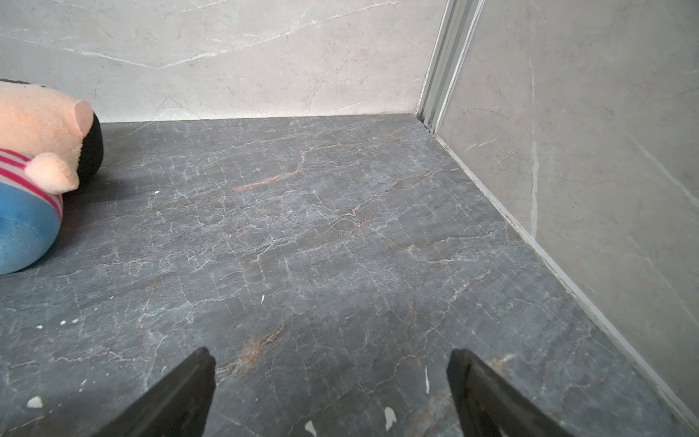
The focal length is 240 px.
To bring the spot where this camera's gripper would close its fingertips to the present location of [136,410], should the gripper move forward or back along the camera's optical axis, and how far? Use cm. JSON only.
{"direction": "back", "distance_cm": 2.8}

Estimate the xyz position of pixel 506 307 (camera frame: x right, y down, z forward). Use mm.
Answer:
(139, 67, 199)

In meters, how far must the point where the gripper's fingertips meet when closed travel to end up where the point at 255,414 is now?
0.088

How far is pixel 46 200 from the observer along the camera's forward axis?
187 millimetres

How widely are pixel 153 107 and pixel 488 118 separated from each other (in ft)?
1.658

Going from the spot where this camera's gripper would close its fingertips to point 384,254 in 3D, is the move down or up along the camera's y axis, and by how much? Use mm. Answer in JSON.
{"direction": "up", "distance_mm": 21}

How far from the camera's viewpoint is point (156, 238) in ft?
0.727

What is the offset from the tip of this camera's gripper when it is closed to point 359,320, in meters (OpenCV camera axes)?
(0.016, 0.021, 0.089)

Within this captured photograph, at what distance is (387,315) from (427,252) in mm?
75

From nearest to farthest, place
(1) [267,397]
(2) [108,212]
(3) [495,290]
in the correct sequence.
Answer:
(1) [267,397] < (3) [495,290] < (2) [108,212]

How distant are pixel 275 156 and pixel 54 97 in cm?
19.8

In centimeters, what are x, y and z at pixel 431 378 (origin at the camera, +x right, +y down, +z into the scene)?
(6.3, 9.8, 16.1)

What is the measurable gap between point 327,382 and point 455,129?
413mm

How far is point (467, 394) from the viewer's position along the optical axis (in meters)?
0.087

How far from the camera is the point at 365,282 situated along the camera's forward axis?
0.206m

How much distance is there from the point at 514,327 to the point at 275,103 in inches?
16.28

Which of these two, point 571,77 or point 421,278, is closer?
point 421,278

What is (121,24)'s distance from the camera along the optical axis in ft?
1.025

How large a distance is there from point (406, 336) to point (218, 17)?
16.47 inches

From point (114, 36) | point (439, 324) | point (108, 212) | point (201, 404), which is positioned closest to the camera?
point (201, 404)

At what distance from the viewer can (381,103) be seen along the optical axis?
0.442 meters

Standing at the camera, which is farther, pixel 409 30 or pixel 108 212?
pixel 409 30

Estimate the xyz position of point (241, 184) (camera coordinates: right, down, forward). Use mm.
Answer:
(-108, -37, 280)

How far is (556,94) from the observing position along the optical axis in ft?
0.895

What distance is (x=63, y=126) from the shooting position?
0.209 meters

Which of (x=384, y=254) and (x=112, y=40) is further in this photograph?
(x=112, y=40)

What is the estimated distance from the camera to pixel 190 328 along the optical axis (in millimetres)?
173
